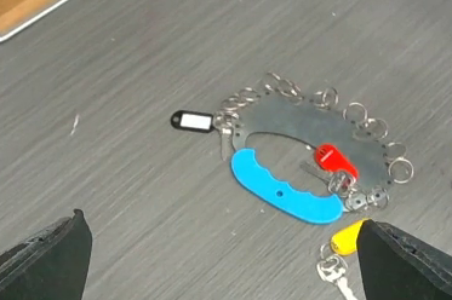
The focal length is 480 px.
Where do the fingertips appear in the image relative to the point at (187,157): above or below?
below
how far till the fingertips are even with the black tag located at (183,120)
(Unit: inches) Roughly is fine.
11 inches
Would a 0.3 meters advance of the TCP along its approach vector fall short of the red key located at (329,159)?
nope
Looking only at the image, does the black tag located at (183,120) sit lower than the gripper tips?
nope
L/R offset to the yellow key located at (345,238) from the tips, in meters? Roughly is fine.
0.10 meters right
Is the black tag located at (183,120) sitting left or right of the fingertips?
left
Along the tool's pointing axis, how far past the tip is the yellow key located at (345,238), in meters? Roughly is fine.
0.14 meters
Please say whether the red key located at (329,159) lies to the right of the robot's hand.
yep
